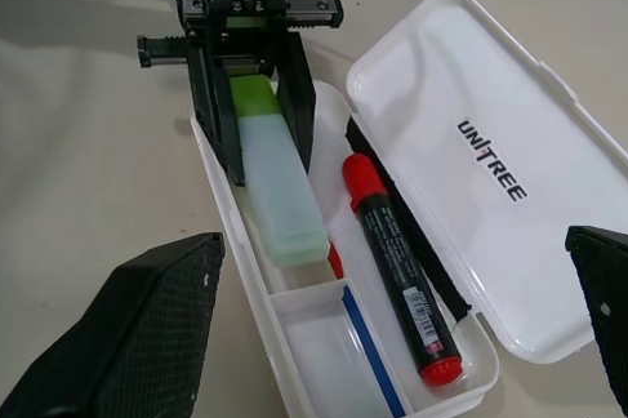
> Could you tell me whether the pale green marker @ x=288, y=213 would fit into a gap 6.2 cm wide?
yes
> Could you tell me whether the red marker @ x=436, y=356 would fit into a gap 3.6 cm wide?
yes
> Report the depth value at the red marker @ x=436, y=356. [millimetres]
~208 mm
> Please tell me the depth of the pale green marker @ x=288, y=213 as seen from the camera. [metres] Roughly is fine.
~0.22 m
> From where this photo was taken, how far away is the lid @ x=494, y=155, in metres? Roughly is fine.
~0.25 m
